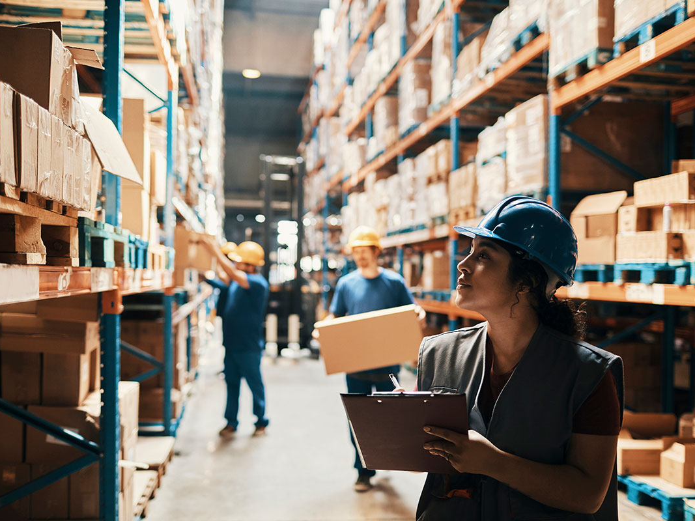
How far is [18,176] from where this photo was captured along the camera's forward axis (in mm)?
1657

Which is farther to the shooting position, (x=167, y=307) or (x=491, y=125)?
(x=491, y=125)

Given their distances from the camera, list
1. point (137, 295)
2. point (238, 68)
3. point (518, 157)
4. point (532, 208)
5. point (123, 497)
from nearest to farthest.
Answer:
1. point (532, 208)
2. point (123, 497)
3. point (518, 157)
4. point (137, 295)
5. point (238, 68)

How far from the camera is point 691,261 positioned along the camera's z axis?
345cm

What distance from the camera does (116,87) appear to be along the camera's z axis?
9.91 ft

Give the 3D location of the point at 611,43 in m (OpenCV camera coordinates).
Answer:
(1.85, -1.51, 4.07)

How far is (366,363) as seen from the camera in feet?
14.7

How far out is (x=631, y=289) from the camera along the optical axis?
3.90 metres

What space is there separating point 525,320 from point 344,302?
348 cm

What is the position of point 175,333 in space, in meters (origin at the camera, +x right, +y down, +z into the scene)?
(-1.87, 0.79, 6.33)

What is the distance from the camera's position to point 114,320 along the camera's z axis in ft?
10.1

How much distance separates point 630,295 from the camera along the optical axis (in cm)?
389

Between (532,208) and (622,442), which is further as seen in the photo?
(622,442)

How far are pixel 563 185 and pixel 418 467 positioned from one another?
144 inches

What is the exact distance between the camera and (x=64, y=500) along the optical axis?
11.0ft

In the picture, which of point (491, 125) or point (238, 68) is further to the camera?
point (238, 68)

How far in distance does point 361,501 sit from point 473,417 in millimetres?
3102

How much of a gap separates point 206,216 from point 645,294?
26.6 ft

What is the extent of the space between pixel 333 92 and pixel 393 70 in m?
5.16

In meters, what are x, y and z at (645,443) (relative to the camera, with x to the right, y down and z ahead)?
(2.16, 1.33, 4.23)

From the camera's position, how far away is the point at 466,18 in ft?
23.0

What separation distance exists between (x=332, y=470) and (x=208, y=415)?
2.48 meters

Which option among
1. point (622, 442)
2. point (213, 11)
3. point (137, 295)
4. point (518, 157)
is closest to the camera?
point (622, 442)
